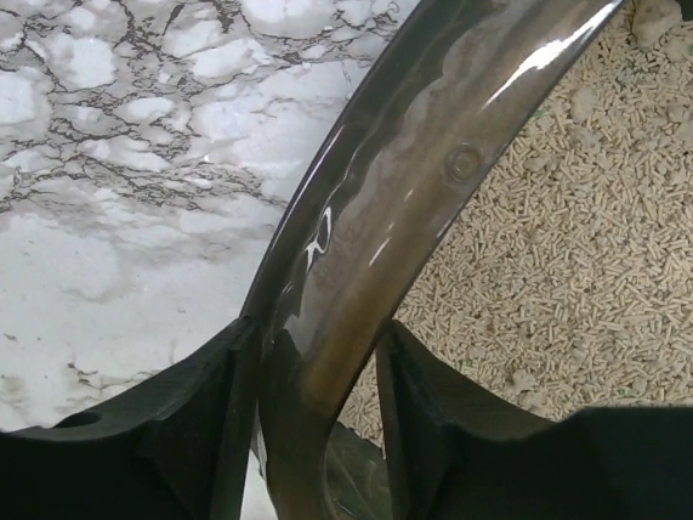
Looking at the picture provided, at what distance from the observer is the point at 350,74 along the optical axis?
207 millimetres

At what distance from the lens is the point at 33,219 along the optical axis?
0.22 m

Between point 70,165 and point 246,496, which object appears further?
point 246,496

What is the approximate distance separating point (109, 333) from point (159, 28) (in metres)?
0.14

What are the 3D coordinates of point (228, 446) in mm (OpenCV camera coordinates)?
(-26, 41, 103)

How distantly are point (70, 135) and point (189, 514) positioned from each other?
19.8 centimetres

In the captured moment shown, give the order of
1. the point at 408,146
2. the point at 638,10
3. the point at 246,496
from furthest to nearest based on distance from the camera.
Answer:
the point at 246,496, the point at 638,10, the point at 408,146

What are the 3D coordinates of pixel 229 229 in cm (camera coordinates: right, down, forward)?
(-5.4, -1.4, 22.1)

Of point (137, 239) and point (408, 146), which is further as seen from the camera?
point (137, 239)

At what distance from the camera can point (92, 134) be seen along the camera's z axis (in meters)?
0.21

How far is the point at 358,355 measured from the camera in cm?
11.0

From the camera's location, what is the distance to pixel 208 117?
0.21 metres

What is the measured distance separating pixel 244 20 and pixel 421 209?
5.88 inches

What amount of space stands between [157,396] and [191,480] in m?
0.02

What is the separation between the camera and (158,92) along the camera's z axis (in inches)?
8.27

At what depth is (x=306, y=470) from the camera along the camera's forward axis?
0.12 metres

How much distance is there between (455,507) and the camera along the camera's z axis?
0.197 feet

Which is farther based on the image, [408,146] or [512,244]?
[512,244]

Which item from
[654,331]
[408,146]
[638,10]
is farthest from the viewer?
[654,331]

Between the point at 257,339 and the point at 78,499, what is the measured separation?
0.09 metres

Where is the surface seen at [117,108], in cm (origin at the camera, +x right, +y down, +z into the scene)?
(-10.3, -6.8, 21.2)

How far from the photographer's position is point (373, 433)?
8.58 inches

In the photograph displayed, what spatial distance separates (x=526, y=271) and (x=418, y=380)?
5.28 inches
